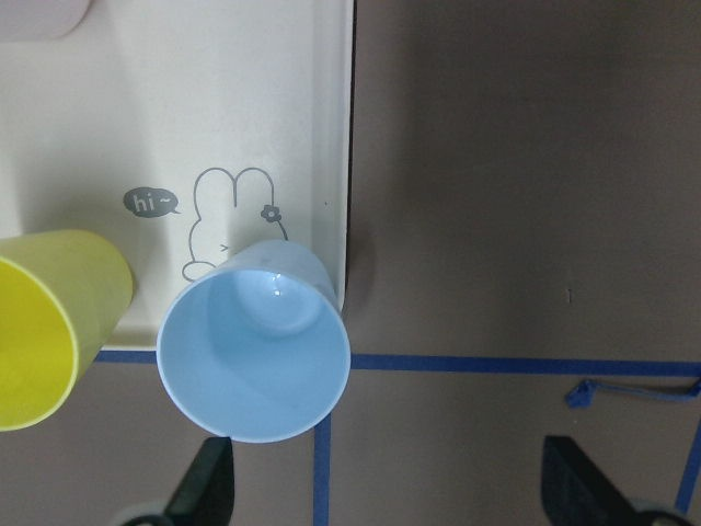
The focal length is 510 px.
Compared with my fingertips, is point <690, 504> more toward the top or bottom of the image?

Point <690, 504> is closer to the bottom edge than the fingertips.

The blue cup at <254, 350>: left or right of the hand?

left

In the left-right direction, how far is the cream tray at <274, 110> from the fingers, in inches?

2.1 inches left to line up with the cream tray at <274, 110>.

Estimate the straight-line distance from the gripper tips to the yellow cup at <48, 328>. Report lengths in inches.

The fingertips are 7.5 inches from the yellow cup at <48, 328>.

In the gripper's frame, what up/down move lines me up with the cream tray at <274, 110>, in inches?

The up/down offset of the cream tray at <274, 110> from the tool axis, in the tool frame, is 4.9 inches up.

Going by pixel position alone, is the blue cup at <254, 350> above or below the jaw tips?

The blue cup at <254, 350> appears above the jaw tips in the frame.

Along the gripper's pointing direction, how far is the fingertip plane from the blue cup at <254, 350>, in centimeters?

About 10.2 centimeters along the axis.

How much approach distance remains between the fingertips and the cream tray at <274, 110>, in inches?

4.2 inches along the approach axis.

